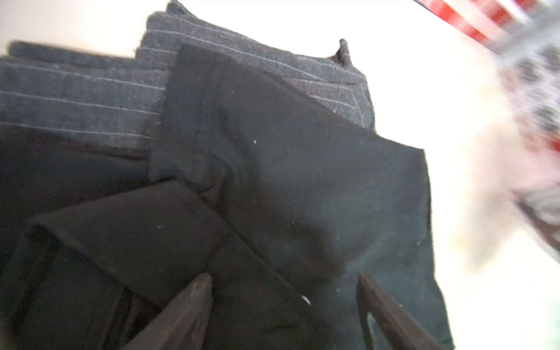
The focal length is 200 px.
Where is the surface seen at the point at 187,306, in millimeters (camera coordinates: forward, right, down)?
(73, -35, 47)

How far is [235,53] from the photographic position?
141mm

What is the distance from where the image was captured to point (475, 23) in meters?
0.41

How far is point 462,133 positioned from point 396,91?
0.456 feet

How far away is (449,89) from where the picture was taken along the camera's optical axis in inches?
11.67

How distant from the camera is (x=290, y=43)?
0.17 meters

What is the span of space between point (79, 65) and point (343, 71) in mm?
186

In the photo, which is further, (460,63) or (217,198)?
(460,63)

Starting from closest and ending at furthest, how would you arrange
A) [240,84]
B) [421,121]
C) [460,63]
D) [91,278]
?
[91,278]
[240,84]
[421,121]
[460,63]

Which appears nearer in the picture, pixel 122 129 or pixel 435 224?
pixel 122 129

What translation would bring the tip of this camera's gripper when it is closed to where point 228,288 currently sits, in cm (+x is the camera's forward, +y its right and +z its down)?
(0.5, -2.7, 0.5)

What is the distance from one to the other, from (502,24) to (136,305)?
0.72 metres

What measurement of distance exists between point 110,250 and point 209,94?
0.09m

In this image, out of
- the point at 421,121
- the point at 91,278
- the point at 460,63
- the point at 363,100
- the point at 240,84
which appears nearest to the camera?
the point at 91,278

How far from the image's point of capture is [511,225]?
28.2 cm

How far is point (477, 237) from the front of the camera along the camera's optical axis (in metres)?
0.23

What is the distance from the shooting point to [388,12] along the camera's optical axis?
0.27 metres

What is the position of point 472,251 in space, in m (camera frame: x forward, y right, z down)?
(0.223, 0.219, 0.084)

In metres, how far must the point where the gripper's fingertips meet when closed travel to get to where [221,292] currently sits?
0.03

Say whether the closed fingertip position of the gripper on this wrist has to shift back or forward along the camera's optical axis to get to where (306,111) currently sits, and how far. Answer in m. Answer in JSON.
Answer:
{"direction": "forward", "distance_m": 0.033}

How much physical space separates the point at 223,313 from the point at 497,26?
69.2 cm

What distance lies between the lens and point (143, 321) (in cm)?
8.7

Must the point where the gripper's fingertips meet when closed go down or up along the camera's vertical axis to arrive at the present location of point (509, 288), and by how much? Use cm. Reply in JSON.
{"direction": "down", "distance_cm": 8.3}

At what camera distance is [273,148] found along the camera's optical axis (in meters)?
0.12

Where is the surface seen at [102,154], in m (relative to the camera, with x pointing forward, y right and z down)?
(0.095, -0.087, -0.008)

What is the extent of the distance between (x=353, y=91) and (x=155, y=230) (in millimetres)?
183

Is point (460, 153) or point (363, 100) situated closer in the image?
point (363, 100)
